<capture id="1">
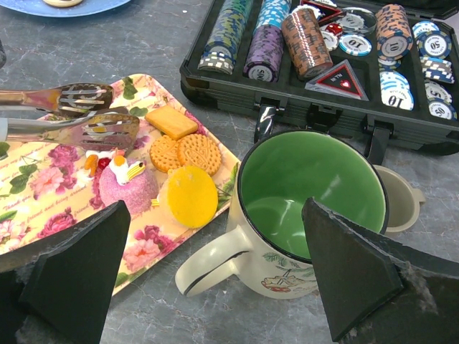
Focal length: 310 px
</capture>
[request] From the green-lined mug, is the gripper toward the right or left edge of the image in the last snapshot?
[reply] Left.
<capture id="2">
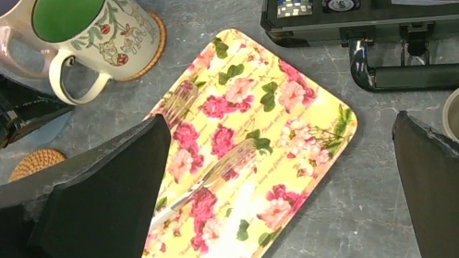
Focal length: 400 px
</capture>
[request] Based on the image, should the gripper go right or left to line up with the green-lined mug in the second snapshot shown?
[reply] Left.
